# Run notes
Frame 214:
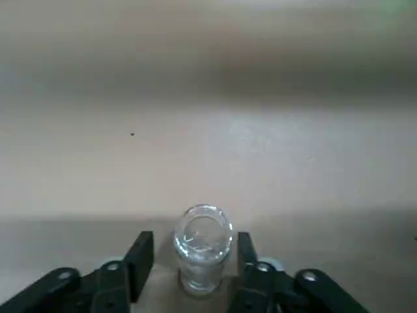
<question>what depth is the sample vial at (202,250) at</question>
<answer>~12.2 cm</answer>
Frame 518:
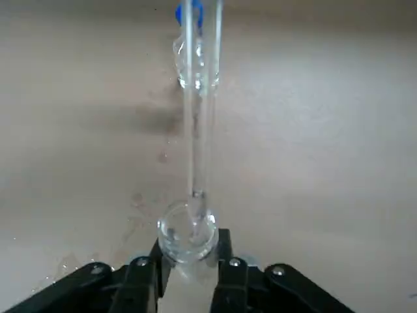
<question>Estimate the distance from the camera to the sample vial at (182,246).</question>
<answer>~12.8 cm</answer>
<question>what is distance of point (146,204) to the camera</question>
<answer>~29.0 cm</answer>
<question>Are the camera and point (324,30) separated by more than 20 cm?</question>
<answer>yep</answer>
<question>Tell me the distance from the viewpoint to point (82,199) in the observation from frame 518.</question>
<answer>~29.5 cm</answer>
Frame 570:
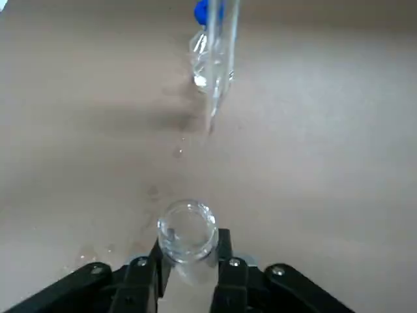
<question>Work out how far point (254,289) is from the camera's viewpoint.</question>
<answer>~9.7 cm</answer>
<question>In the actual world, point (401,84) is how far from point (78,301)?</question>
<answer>~43.5 cm</answer>
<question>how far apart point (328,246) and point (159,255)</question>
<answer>~21.5 cm</answer>
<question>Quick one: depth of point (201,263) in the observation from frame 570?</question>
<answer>~12.2 cm</answer>
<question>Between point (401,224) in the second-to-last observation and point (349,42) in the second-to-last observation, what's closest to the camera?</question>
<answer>point (401,224) in the second-to-last observation</answer>
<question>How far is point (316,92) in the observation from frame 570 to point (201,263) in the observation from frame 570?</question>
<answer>~31.0 cm</answer>
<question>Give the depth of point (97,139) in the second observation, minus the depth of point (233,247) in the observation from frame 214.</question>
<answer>16.0 cm</answer>
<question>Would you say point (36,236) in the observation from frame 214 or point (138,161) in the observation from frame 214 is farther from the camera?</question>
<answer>point (138,161) in the observation from frame 214</answer>
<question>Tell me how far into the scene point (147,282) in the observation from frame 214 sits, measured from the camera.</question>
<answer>~15.4 cm</answer>
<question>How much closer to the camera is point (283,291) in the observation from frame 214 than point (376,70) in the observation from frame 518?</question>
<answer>26.1 cm</answer>
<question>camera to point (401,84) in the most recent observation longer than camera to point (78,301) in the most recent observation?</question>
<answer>yep</answer>
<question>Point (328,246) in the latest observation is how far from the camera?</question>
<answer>~26.6 cm</answer>
